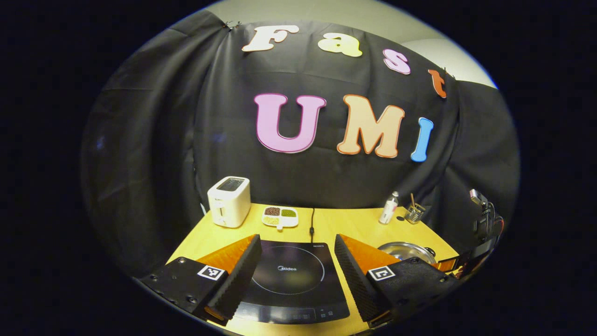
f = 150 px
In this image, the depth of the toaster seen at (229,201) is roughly 0.471 m.
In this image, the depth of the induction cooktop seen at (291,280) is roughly 0.281 m.
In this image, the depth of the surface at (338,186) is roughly 0.708 m.
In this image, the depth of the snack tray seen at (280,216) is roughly 0.639 m.
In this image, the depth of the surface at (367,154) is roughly 0.644 m.
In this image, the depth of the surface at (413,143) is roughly 0.606 m.
